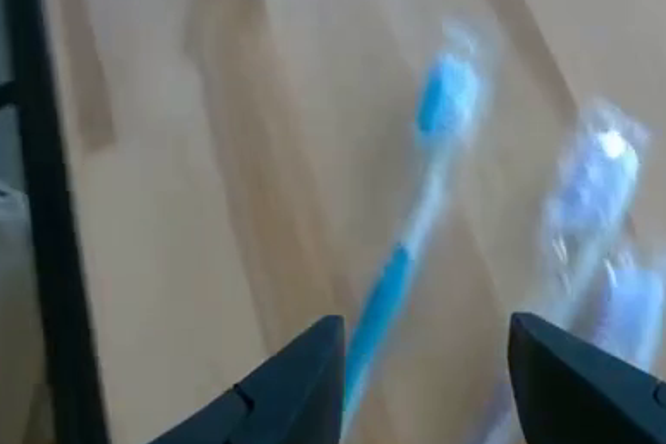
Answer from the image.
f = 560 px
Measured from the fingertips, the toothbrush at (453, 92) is 4 in away.
